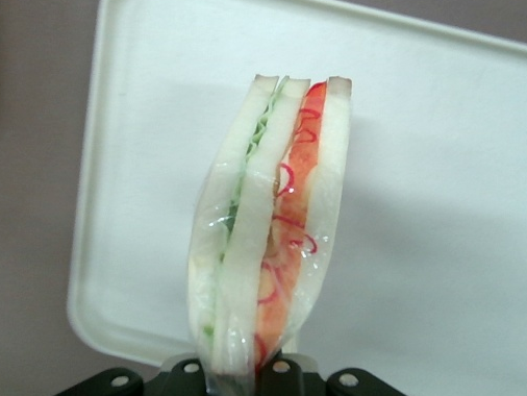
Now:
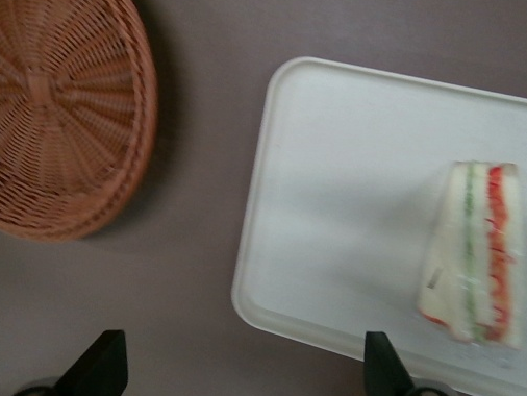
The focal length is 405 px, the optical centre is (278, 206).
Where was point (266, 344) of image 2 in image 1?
hidden
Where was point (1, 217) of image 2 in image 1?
out of view
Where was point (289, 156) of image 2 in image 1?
[138, 110]
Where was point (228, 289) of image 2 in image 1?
[67, 300]
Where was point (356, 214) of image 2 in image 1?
hidden
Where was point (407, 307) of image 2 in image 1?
hidden
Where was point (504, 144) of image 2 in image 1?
[422, 91]
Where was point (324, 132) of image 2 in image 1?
[185, 75]
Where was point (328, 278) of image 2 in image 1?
hidden
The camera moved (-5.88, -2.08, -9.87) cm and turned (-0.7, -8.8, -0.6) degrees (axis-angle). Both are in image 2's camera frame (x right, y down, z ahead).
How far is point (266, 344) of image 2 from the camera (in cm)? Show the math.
Same point in image 1: hidden, so can't triangulate
Estimated depth ≈ 42.8 cm
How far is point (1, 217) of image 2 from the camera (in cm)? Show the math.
Same point in image 1: out of view, so can't triangulate
Estimated depth ≈ 41.2 cm
